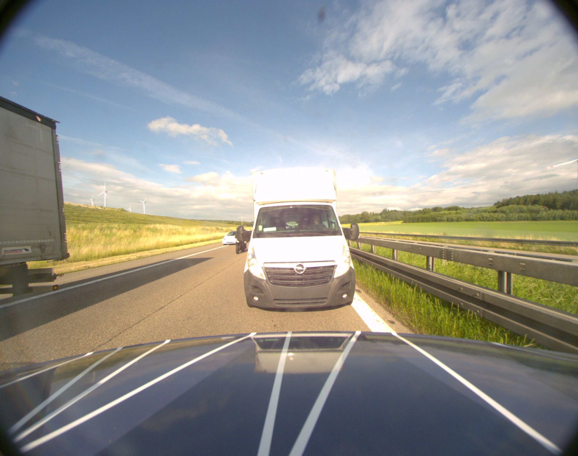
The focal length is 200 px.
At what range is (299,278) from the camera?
3.19 meters

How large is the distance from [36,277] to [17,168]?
220cm

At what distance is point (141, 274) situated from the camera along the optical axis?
8.15m

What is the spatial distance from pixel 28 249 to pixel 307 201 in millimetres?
5467

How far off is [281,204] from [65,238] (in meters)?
4.78

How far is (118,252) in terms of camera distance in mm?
14726

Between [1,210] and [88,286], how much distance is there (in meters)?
4.04

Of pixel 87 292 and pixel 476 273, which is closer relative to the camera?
pixel 476 273

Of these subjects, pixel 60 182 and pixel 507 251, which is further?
pixel 507 251

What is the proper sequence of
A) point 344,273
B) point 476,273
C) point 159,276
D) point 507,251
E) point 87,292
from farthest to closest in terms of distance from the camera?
point 507,251, point 159,276, point 87,292, point 344,273, point 476,273

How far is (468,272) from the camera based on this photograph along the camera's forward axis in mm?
2717

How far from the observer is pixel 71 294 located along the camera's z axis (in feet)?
18.7

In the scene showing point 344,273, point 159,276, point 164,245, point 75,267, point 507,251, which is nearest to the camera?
point 344,273

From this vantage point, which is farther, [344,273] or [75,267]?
[75,267]

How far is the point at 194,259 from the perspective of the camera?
39.0ft

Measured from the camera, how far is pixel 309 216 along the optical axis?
461 cm

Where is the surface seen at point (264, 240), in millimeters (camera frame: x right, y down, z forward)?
(-509, 196, 4037)

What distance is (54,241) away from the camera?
4206 millimetres

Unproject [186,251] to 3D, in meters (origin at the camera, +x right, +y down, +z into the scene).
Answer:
(-8.73, 1.76, 17.02)

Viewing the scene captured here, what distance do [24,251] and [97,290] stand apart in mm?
2763

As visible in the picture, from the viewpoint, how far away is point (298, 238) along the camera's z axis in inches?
145

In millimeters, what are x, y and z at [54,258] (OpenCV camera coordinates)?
(-4876, 587, 4210)

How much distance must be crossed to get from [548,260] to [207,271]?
1627 cm
